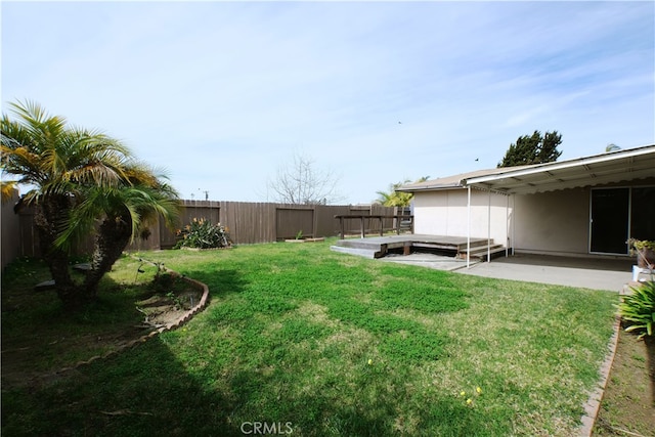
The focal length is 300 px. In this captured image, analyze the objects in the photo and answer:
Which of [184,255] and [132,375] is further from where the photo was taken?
[184,255]

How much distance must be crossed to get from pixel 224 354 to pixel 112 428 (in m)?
1.13

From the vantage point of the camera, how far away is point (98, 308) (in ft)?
14.0

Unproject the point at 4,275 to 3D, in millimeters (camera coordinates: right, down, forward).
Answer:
(-6077, 1079, 5648)

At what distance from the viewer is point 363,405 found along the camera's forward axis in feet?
8.09

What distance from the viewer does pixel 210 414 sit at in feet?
7.59

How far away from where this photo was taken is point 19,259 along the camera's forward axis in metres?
7.17

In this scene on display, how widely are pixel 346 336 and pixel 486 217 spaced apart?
32.2ft

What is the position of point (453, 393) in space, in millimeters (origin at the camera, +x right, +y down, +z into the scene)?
(1109, 1535, 2633)

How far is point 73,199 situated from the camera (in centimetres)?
415

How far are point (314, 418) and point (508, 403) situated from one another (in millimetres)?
1616

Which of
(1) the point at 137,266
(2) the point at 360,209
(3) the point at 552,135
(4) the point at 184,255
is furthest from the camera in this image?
(3) the point at 552,135

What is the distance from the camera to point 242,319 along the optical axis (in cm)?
401

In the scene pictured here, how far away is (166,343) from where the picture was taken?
338 cm

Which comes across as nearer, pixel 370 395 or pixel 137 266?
pixel 370 395

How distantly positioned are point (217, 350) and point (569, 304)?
17.5ft

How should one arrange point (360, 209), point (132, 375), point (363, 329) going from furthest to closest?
point (360, 209)
point (363, 329)
point (132, 375)

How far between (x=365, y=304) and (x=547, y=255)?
898cm

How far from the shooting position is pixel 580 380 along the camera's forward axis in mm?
2820

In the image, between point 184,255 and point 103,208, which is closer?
point 103,208

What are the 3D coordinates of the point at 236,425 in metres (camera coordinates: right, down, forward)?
(-0.67, 1.53, 2.22)

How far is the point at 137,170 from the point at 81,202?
0.95m

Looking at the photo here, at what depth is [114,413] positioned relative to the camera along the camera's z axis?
7.51 ft
